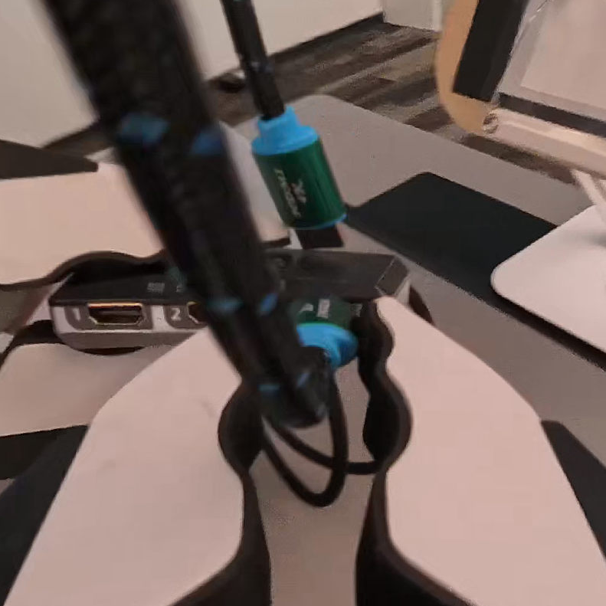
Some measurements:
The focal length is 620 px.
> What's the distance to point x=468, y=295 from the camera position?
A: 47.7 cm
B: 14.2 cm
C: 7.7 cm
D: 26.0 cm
A
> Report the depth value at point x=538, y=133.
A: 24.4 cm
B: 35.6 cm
B
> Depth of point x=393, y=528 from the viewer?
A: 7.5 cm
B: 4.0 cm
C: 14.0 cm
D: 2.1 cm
A
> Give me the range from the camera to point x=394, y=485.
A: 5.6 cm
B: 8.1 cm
B
